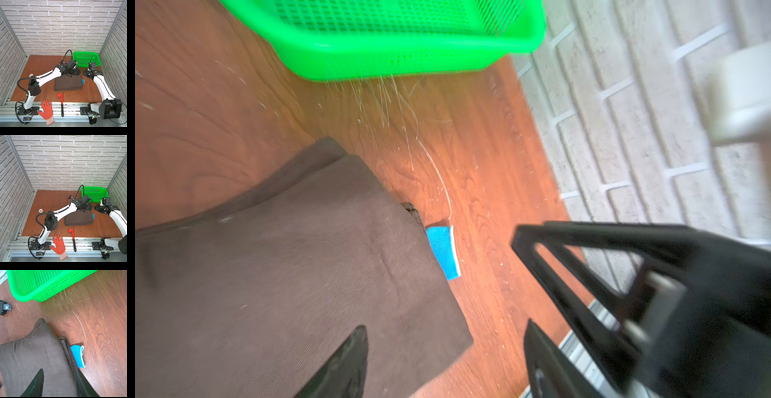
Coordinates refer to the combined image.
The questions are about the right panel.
the blue glove cuff @ (443, 251) forward offset from fingertips along the tool axis:
18 centimeters
